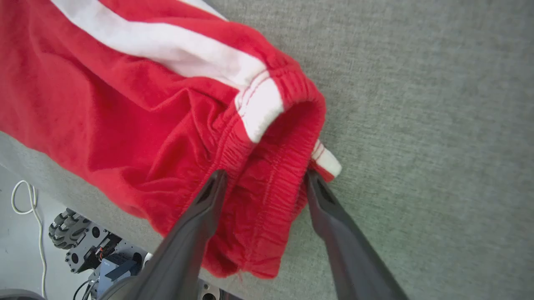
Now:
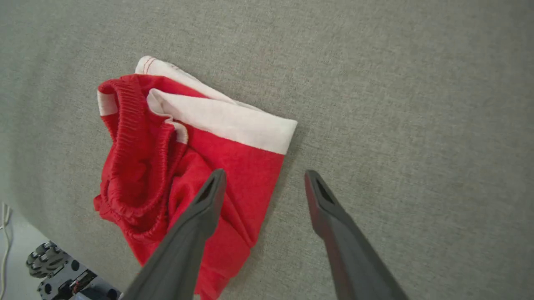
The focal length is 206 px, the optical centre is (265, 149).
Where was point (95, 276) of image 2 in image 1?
[119, 239]
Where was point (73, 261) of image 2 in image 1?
[93, 228]
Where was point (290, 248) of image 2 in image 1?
[340, 129]
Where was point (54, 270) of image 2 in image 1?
[77, 239]
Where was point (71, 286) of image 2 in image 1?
[96, 253]
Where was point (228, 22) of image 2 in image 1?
out of view
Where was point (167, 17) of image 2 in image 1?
out of view
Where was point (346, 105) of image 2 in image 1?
out of view
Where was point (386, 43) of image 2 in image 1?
out of view
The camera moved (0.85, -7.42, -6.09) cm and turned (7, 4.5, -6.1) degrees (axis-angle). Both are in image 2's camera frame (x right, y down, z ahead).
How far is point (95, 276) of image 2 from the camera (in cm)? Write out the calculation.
Same point in image 1: (119, 239)
Lens distortion: too large to triangulate
Estimated depth ≈ 46.6 cm
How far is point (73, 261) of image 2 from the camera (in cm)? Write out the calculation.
Same point in image 1: (93, 228)
Lens distortion: too large to triangulate
Estimated depth ≈ 44.7 cm
